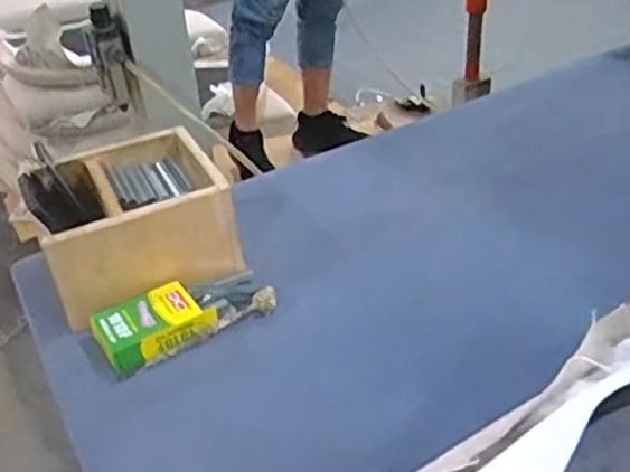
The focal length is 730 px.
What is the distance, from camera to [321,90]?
203.9 cm

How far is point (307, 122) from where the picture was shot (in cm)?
214.5

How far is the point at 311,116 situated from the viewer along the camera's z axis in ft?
7.004

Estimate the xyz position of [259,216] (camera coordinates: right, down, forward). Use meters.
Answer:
(-0.075, -0.026, 0.976)

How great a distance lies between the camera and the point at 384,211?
1007 millimetres

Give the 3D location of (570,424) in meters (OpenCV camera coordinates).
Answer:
(0.211, 0.156, 0.613)

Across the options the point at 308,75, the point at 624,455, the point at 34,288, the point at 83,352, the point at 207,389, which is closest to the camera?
the point at 624,455

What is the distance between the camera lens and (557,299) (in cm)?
84.6

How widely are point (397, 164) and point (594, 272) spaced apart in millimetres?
327

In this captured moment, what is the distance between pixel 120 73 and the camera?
1417 millimetres

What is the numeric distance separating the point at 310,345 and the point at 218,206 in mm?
192

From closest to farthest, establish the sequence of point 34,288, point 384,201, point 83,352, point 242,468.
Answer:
point 242,468, point 83,352, point 34,288, point 384,201

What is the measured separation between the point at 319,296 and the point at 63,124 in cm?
154.3

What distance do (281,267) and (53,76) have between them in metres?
1.492

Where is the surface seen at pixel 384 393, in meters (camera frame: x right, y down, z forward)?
(0.071, 0.161, 0.753)

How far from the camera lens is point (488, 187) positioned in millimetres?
1025

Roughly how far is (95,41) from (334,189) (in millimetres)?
659

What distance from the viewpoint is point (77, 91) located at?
83.26 inches

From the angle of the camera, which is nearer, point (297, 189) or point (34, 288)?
point (34, 288)

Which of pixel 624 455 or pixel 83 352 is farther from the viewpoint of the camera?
pixel 83 352

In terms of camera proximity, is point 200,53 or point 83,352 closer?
point 83,352

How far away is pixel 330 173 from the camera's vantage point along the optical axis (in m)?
1.080

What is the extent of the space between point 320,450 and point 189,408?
13.3cm
